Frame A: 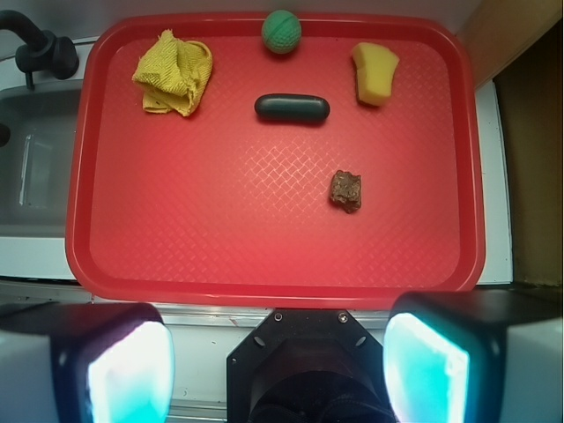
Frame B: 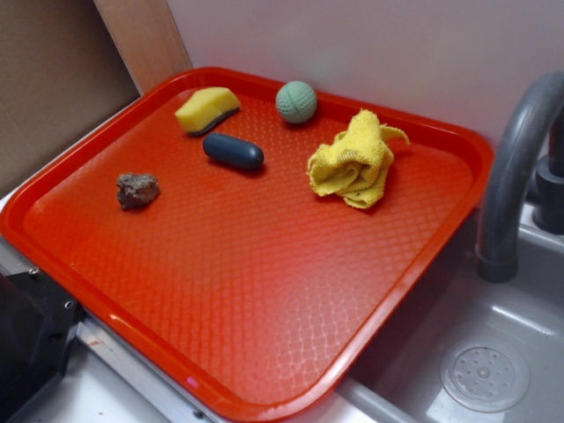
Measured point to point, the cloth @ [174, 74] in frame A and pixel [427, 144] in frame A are 26.2 cm apart.
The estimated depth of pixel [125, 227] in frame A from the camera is 29.5 cm.
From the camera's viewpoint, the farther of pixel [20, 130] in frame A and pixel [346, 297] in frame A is pixel [20, 130] in frame A.
